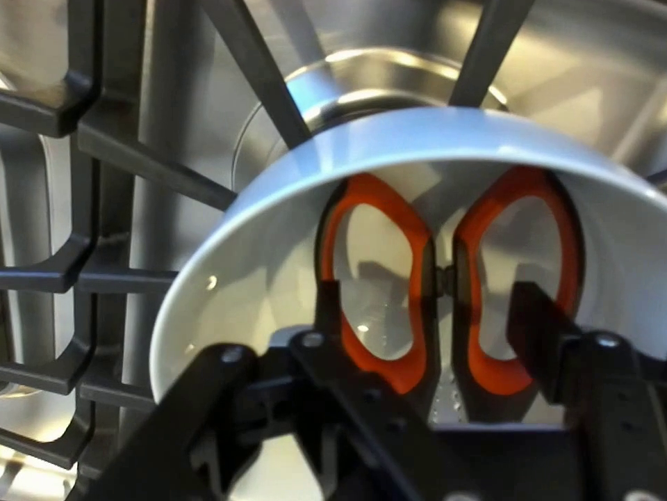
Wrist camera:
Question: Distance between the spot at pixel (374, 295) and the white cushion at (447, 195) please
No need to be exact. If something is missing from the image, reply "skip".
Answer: skip

Question: Locate the pale round bowl and estimate the distance from the camera (centimeters). If something is missing from the image, reply "skip".
Answer: (437, 136), 12 cm

